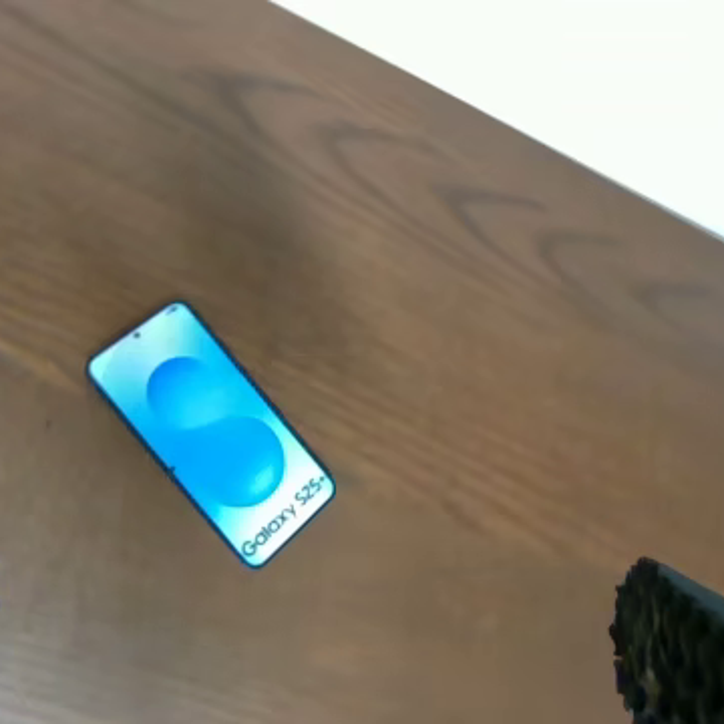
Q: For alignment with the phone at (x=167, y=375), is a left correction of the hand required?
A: Yep
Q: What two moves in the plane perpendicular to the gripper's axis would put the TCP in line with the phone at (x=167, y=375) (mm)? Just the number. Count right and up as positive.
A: (-84, -107)
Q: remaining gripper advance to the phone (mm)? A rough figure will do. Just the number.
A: 278
